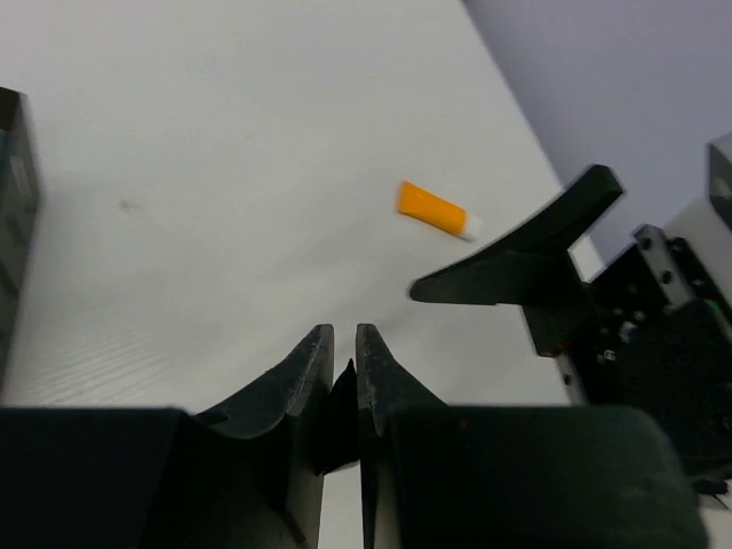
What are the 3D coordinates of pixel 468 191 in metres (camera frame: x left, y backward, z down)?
(-0.144, -0.601, -0.121)

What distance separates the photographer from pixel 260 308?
16.17 inches

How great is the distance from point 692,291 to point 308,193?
1.182 ft

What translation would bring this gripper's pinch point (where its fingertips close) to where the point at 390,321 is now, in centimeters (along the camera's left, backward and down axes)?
(-3.6, -32.8, 2.6)

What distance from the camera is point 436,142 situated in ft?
1.96

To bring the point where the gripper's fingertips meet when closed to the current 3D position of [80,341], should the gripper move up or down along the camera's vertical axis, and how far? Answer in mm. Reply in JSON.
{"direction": "down", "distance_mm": 28}

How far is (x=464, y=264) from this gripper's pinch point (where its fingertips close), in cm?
12.0

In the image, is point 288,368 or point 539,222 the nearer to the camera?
point 288,368

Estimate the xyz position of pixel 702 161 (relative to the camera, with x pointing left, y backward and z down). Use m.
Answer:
(-0.475, -0.615, -0.166)

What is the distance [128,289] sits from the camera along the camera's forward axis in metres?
0.36

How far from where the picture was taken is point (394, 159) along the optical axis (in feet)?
1.81

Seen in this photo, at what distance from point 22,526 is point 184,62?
50.6 cm

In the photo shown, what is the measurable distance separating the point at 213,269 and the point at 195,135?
0.14 m

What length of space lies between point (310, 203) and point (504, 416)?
1.484 ft

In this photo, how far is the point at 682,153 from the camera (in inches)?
24.74

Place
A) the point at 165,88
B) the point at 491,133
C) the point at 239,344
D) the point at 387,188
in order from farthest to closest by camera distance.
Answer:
the point at 491,133
the point at 387,188
the point at 165,88
the point at 239,344

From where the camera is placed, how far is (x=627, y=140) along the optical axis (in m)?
0.67

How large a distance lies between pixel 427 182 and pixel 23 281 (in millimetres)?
429

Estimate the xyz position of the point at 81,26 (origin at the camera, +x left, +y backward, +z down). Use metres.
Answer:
(0.257, -0.405, -0.233)

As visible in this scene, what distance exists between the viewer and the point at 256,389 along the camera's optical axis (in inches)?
3.51

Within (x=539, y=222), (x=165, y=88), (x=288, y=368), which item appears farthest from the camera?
(x=165, y=88)

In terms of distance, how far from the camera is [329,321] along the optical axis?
442mm

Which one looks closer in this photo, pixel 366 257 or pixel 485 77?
pixel 366 257

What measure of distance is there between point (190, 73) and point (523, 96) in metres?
0.57

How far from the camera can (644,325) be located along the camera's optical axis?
0.711 ft

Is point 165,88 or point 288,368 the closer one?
point 288,368

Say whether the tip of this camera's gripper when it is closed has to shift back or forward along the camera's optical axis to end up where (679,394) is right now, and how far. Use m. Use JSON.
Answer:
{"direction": "forward", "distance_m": 0.029}
